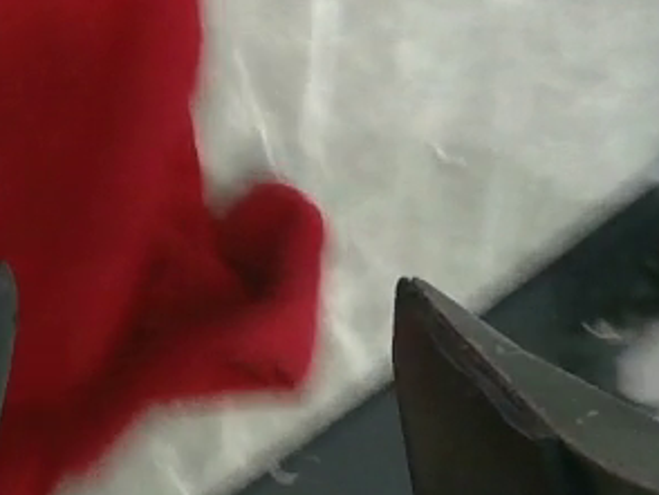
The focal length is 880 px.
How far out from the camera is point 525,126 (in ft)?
1.365

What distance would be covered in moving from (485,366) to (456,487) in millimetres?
17

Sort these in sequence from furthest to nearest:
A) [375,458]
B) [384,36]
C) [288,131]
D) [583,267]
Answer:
[583,267] → [375,458] → [384,36] → [288,131]

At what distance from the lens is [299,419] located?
0.340 m

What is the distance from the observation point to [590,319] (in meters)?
0.468

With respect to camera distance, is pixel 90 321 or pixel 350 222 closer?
pixel 90 321

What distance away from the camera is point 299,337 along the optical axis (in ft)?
0.956

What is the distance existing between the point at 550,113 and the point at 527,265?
74 mm

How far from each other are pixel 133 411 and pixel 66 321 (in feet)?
0.125

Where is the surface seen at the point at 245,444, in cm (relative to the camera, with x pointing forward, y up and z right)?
(32.2, -7.1, -3.1)

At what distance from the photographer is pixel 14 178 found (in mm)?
230

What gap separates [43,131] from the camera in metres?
0.233

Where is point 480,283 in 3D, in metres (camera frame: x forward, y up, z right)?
(0.408, -0.016, 0.067)

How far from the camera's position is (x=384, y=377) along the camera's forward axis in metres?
0.370

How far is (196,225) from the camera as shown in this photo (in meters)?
0.283

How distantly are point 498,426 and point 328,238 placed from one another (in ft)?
0.803

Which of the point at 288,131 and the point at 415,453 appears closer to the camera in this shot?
the point at 415,453

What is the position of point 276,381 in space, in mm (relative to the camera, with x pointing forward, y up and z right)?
(297, -45, -18)

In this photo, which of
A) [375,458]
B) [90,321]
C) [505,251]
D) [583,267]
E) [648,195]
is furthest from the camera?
[648,195]

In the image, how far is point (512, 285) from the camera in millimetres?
427

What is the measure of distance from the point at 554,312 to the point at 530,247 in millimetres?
40

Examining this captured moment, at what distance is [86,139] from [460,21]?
0.633 feet

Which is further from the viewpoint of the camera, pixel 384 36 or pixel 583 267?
pixel 583 267
